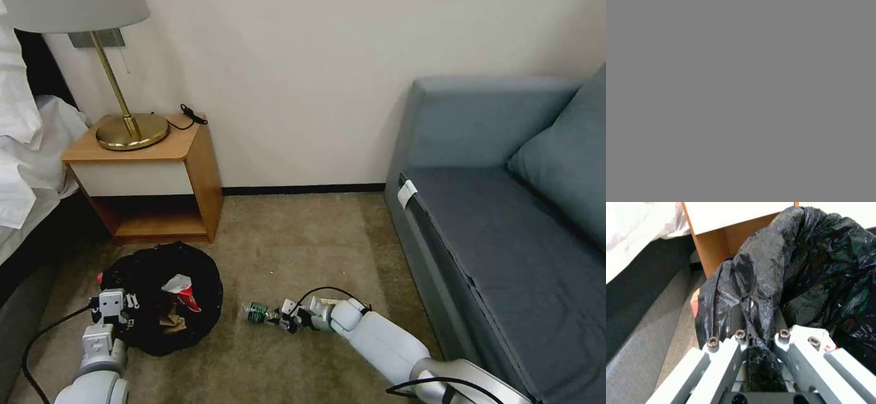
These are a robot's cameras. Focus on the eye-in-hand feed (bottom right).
[request] does the camera sit more than 12 centimetres from the surface at (810, 248)
[reply] Yep
[request] I need the actual distance from the surface at (807, 310) to the surface at (620, 299), not the on-screen one.
[reply] 44.5 centimetres
[request] What distance is the surface at (848, 333) from the camera at?
[reply] 19.7 centimetres
[request] Guess how far the surface at (807, 310) is from the lens.
[reply] 20.3 centimetres
[request] Tell me the distance between the camera and the surface at (856, 310).
[reply] 18.8 centimetres
